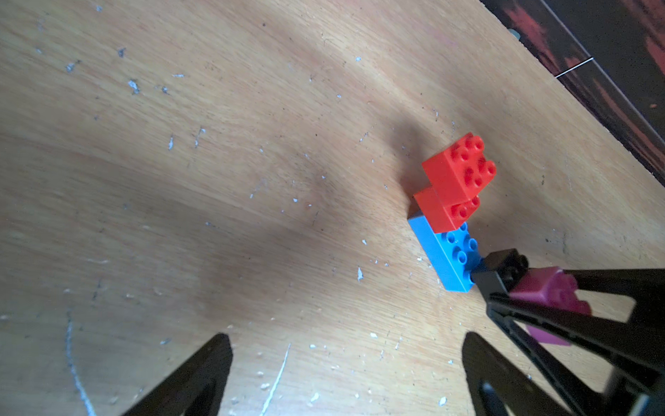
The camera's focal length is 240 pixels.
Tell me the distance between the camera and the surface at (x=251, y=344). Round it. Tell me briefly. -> About 13 centimeters from the camera.
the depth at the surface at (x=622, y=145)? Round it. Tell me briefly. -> Somewhere near 42 centimeters.
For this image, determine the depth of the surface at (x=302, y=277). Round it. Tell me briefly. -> 15 centimeters from the camera.
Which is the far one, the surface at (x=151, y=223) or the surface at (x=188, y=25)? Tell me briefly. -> The surface at (x=188, y=25).
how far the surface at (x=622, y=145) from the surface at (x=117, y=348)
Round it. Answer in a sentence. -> The distance is about 72 centimeters.
